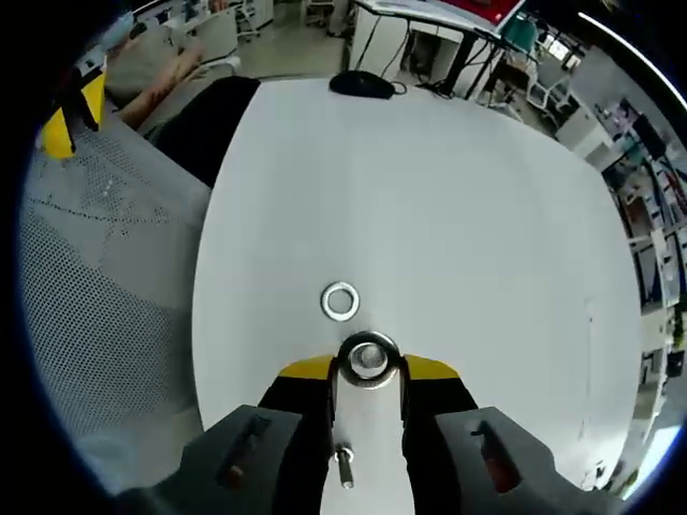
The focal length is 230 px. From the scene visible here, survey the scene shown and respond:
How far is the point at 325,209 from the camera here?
0.774 feet

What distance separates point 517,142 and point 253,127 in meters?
0.506

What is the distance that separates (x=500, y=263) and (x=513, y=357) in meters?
0.120

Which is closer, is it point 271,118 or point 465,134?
point 271,118

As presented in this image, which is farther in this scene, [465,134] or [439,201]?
[465,134]

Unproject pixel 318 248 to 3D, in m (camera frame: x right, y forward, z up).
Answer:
(-0.040, 0.221, 0.010)

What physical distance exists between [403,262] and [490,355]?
0.147 metres

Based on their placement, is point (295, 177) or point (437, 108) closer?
point (295, 177)

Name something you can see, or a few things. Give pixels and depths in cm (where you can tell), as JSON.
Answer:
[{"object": "smooth matt white table", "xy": [451, 193], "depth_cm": 26.6}, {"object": "grey mesh-fabric chair", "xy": [97, 268]}, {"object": "bright steel ring washer", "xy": [340, 302]}, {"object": "glossy threaded metal stud", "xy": [368, 358], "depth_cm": 13.0}, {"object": "desk", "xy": [483, 215], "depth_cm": 26.4}]

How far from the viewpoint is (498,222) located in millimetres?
264

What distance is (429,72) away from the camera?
1.461 metres

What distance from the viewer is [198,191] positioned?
8.41 inches

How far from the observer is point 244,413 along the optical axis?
5.3cm

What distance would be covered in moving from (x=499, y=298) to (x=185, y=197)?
386 millimetres

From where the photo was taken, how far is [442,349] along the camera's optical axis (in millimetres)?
203

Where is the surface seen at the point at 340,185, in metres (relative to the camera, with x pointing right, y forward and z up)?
(-0.021, 0.248, 0.083)

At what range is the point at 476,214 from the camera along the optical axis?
0.262 metres

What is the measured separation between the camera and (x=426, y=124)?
1.014ft
